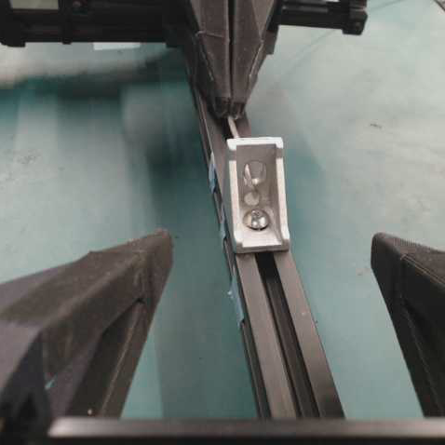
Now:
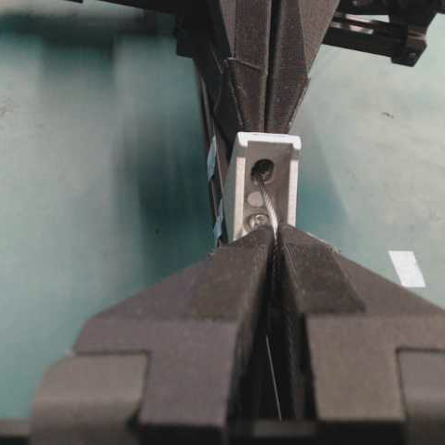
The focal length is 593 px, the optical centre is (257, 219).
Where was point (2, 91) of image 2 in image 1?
[26, 143]
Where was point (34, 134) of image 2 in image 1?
[57, 175]
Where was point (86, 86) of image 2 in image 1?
[99, 131]
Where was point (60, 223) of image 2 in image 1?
[86, 247]
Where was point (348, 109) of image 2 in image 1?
[338, 124]
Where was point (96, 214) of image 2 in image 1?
[116, 236]
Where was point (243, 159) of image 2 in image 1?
[234, 162]
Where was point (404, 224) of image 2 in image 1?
[397, 218]
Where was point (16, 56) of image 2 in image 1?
[35, 113]
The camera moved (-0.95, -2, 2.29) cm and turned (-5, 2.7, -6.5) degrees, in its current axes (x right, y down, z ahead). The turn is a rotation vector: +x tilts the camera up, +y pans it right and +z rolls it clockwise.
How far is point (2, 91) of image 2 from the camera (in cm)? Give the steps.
Same point in image 1: (26, 143)
Lens distortion: small
Without the rotation = (26, 143) rotated by (5, -2.7, 6.5) degrees = (2, 59)
Parallax in y = 59 - 91 = -32 px
Pixels from centre = 59 - 219 = -160 px
Depth = (focal length * move down - pixels from centre * move ahead) / parallax = (593 * (-2) - (-160) * 2.29) / (-32) = (-1186 - (-366.4)) / (-32) = -819.6 / (-32) = 25.6 cm
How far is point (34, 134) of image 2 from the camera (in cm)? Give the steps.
Same point in image 1: (57, 175)
Lens distortion: small
Without the rotation = (57, 175) rotated by (5, -2.7, 6.5) degrees = (32, 97)
Parallax in y = 97 - 134 = -37 px
Pixels from centre = 97 - 219 = -122 px
Depth = (focal length * move down - pixels from centre * move ahead) / parallax = (593 * (-2) - (-122) * 2.29) / (-37) = (-1186 - (-279.38)) / (-37) = -906.62 / (-37) = 24.5 cm
